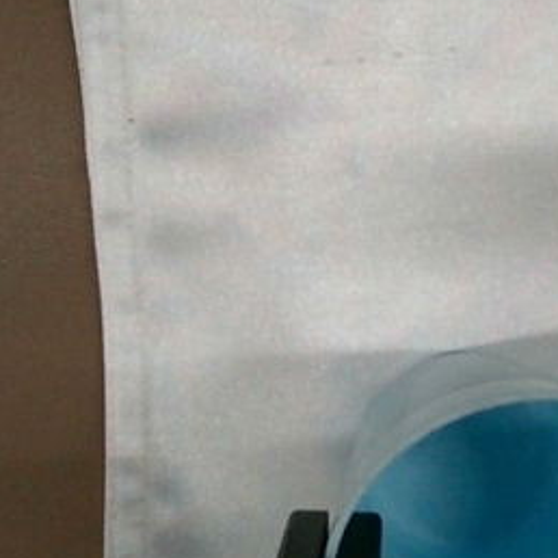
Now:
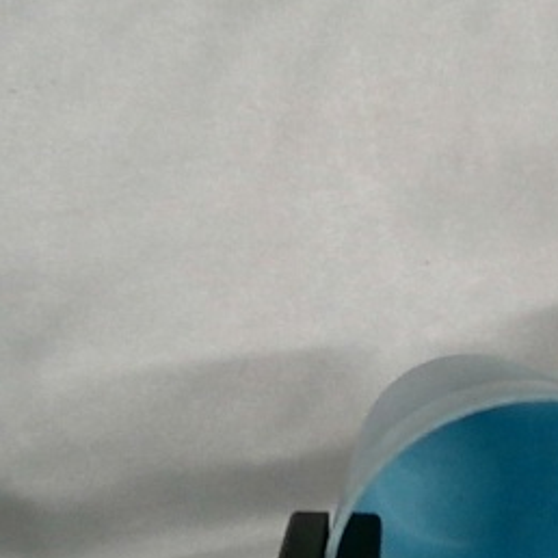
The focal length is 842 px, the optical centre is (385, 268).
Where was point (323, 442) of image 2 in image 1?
out of view
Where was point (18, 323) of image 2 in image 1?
[366, 366]
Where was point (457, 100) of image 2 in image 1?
out of view
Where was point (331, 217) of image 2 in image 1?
out of view
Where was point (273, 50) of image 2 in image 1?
out of view
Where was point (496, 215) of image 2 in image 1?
out of view
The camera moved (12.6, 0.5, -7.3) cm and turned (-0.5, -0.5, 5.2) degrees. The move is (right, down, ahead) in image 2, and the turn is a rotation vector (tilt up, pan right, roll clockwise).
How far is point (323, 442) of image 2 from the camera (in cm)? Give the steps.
Same point in image 1: out of view, so can't triangulate
Estimated depth ≈ 29.3 cm
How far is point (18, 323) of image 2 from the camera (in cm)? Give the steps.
Same point in image 1: (366, 366)
Lens distortion: small
Without the rotation = (366, 366) rotated by (0.5, 0.5, -5.2) degrees = (382, 360)
Disparity in x = 382 − 18 = 364 px
Pixels from centre = 382 − 385 = -3 px
Depth = (focal length × move right − pixels from centre × move ahead) ÷ disparity = (842 × 12.6 − (-3) × (-7.3)) ÷ 364 = (10609.2 − 21.9) ÷ 364 = 10587.3 ÷ 364 = 29.1 cm
